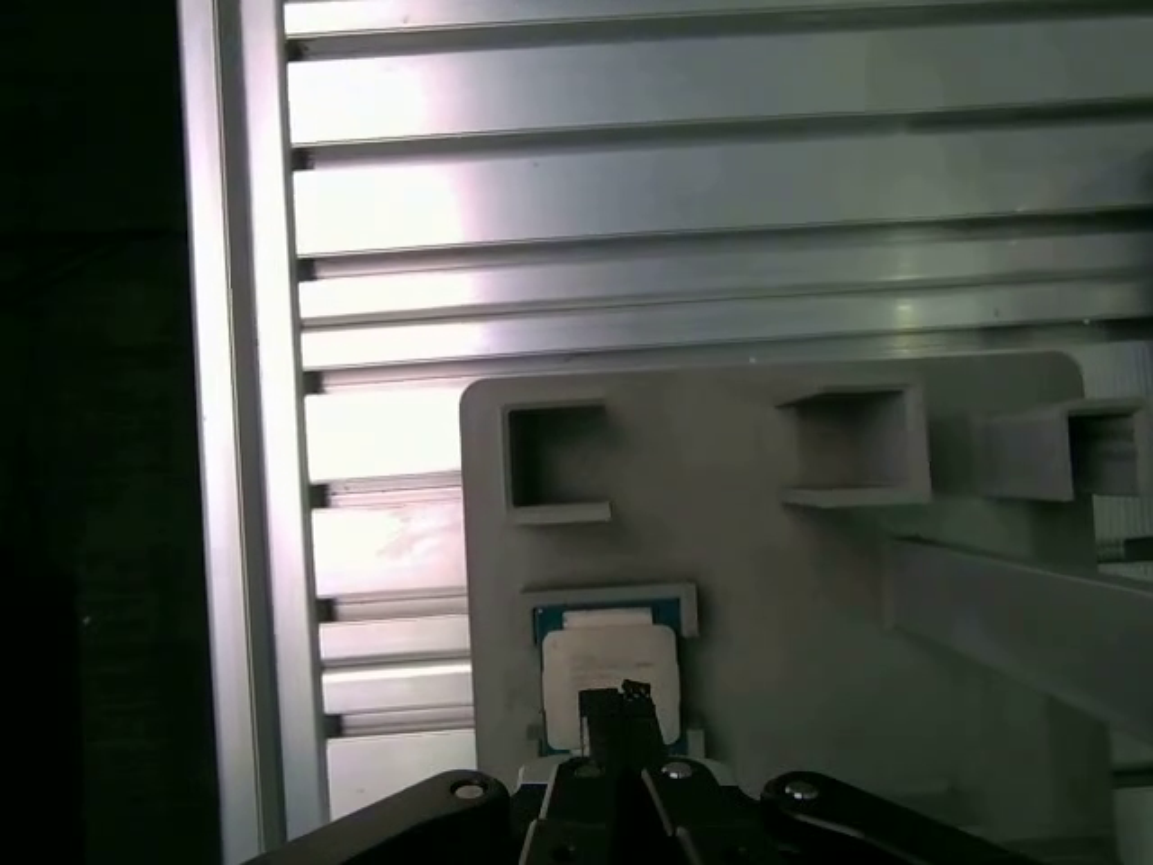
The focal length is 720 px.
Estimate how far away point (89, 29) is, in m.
1.088
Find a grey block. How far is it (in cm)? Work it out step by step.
Position in the image: (1083, 446)
Opposite edges: (1063, 403), (1068, 500)
Apparent size = √((1068 - 1063)² + (500 - 403)²) = 97 px
Physical size ≈ 2.9 cm
Distance from the camera = focal length · physical size / apparent size = 720 · 2.9 / 97 = 21.5 cm
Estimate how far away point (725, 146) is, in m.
0.255
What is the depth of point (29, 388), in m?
1.070
